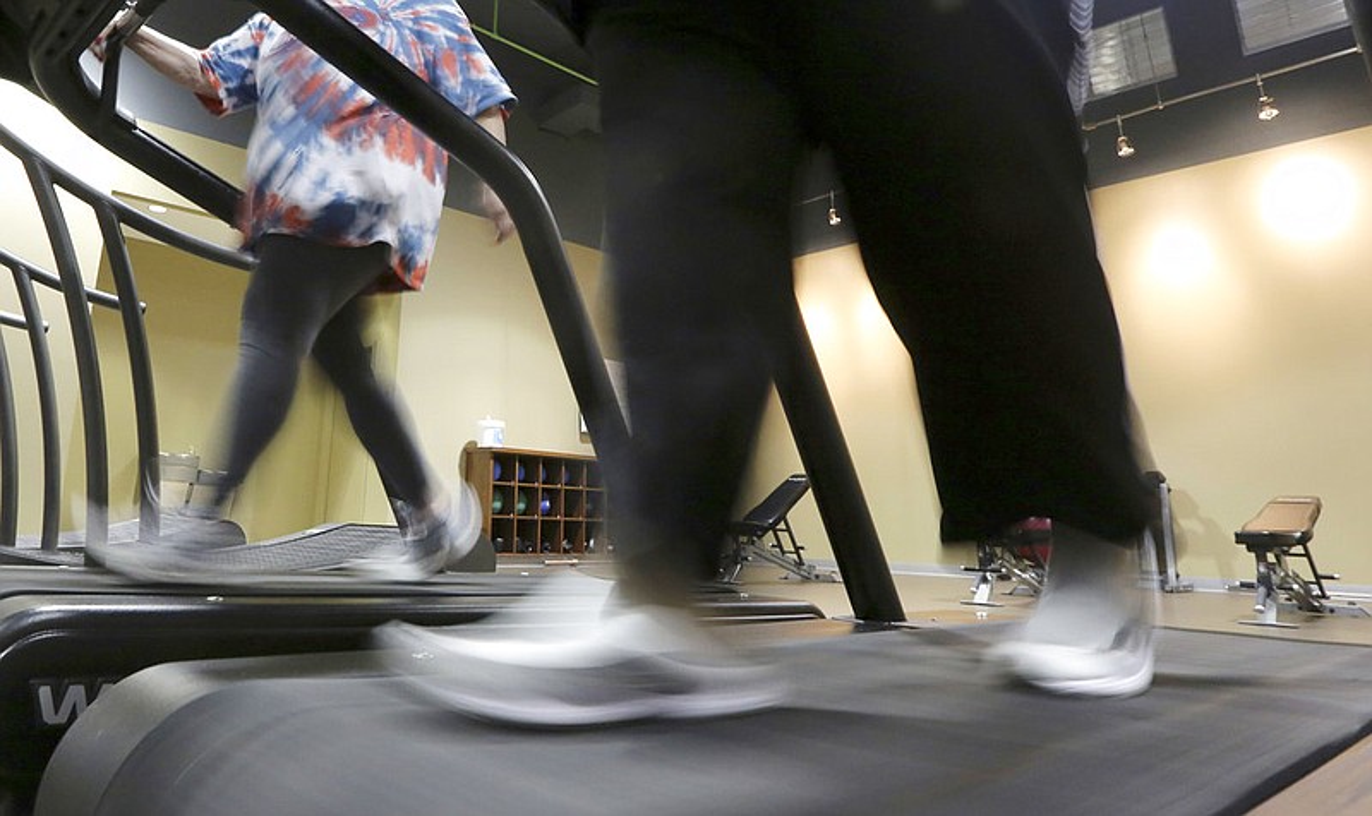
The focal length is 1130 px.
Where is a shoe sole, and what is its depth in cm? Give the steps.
Location: (554, 712)
Opposite edges: (397, 674), (777, 705)
Span in the image = √((777 - 397)² + (705 - 674)²) = 381 px
Actual span ≈ 29.3 cm
Distance from the camera = focal length × actual span / span in the image = 1130 × 29.3 / 381 = 86.9 cm
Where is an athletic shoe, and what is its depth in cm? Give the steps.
Location: (582, 669)
Opposite edges: (386, 659), (784, 686)
Span in the image = √((784 - 386)² + (686 - 659)²) = 399 px
Actual span ≈ 31.1 cm
Distance from the camera = focal length × actual span / span in the image = 1130 × 31.1 / 399 = 88.1 cm
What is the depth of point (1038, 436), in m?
1.043
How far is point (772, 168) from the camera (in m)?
0.972
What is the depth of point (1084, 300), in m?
1.027
